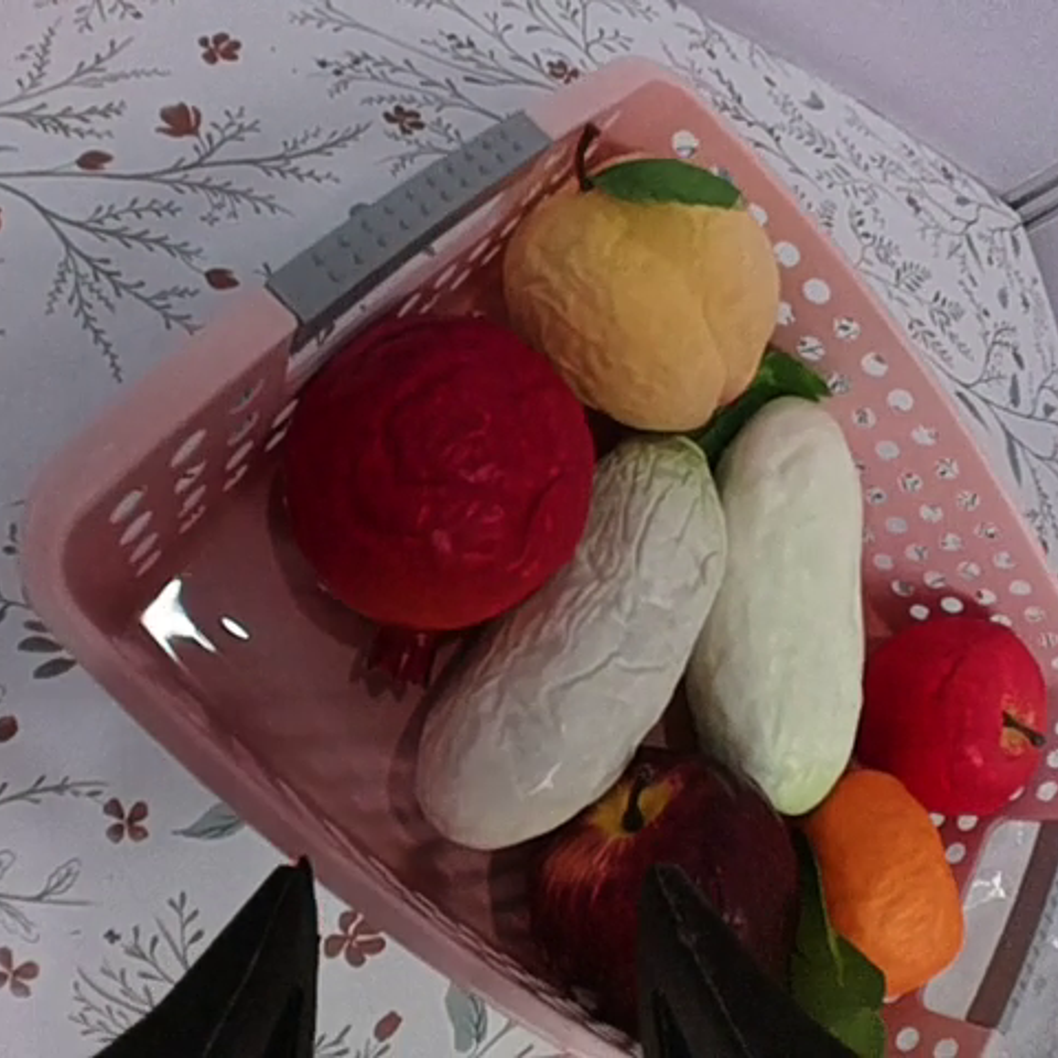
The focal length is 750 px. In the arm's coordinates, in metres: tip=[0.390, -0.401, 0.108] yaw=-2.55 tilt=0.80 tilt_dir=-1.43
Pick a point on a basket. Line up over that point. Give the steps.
Basket: pixel (197, 607)
Where the gripper would land: (323, 812)
Gap right in the image ~ -0.033 m
Gap up in the image ~ 0.051 m
Image right, in the arm's axes = (cos(yaw), sin(yaw)) = (cos(-2.55), sin(-2.55)) = (-0.830, -0.558)
Image up, in the arm's axes = (-sin(yaw), cos(yaw)) = (0.558, -0.830)
Move = gap right * image right + gap up * image up = -0.033 * (-0.830, -0.558) + 0.051 * (0.558, -0.830) = (0.056, -0.024) m
New position = tip + move = (0.390, -0.401) + (0.056, -0.024) = (0.446, -0.425) m
Distance to move = sqrt(0.056**2 + (-0.024)**2) = 0.061 m
Lined up before moving (within 0.02 m)? 0.061 >= 0.02, so no
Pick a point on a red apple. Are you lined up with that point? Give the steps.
Red apple: pixel (955, 688)
Where the gripper would land: (323, 812)
Gap right in the image ~ 0.194 m
Gap up in the image ~ 0.025 m
Image right, in the arm's axes = (cos(yaw), sin(yaw)) = (cos(-2.55), sin(-2.55)) = (-0.830, -0.558)
Image up, in the arm's axes = (-sin(yaw), cos(yaw)) = (0.558, -0.830)
Move = gap right * image right + gap up * image up = 0.194 * (-0.830, -0.558) + 0.025 * (0.558, -0.830) = (-0.147, -0.129) m
New position = tip + move = (0.390, -0.401) + (-0.147, -0.129) = (0.243, -0.530) m
Distance to move = sqrt((-0.147)**2 + (-0.129)**2) = 0.196 m
Lined up (within 0.02 m)? 0.196 >= 0.02, so no
